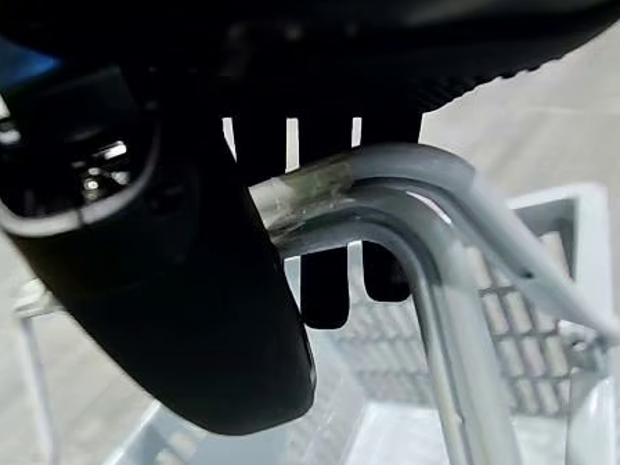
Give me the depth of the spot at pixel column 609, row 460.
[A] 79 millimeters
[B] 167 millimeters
B
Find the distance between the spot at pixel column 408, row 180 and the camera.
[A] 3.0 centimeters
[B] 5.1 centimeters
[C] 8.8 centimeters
C
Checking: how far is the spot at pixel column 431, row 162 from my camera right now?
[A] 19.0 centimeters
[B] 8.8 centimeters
B
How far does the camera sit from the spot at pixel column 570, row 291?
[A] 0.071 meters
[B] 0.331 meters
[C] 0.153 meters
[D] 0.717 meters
C
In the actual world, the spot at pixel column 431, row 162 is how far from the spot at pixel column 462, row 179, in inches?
0.4 inches
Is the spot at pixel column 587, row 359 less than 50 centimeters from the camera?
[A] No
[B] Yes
B
